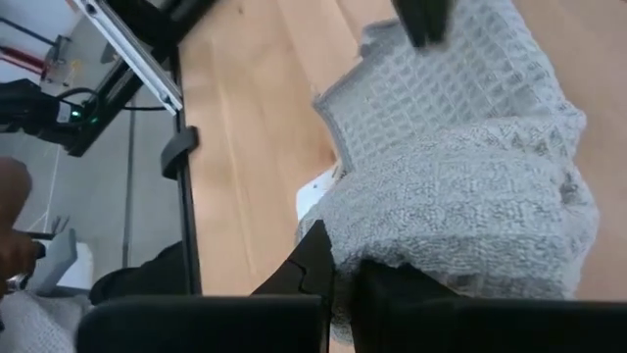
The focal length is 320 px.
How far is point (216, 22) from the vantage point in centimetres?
36.1

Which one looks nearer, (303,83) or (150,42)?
(303,83)

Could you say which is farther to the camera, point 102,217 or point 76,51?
point 76,51

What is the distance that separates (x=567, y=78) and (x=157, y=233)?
6.654 ft

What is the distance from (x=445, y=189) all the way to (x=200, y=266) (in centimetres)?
23.6

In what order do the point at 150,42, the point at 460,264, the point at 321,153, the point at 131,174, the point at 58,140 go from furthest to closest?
1. the point at 131,174
2. the point at 58,140
3. the point at 150,42
4. the point at 321,153
5. the point at 460,264

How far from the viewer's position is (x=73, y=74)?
11.972 feet

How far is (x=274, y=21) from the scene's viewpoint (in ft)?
0.962

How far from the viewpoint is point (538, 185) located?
75 mm

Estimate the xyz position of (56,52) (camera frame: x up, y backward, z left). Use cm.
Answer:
(171.1, -427.9, 349.5)

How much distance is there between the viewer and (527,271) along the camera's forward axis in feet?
0.234

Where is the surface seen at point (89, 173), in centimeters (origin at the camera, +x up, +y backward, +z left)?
(4.4, -280.3, 198.8)

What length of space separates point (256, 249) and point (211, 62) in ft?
0.725

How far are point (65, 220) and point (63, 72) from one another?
86.64 inches

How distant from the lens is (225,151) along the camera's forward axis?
0.284 meters

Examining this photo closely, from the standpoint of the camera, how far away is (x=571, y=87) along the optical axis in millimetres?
143

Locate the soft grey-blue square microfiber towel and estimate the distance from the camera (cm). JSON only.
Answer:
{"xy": [459, 186], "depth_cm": 7.7}

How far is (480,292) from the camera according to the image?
0.245 feet
